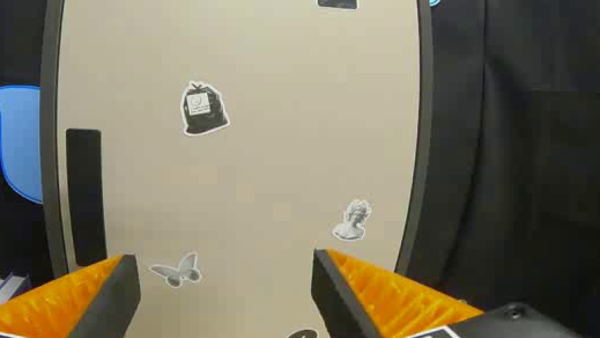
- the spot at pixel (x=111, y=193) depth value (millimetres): 316
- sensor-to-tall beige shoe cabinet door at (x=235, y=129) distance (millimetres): 329
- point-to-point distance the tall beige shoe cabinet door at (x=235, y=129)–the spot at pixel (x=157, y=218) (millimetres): 120
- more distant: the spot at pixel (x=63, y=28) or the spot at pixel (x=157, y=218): spot at pixel (x=157, y=218)
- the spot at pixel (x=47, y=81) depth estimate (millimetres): 275
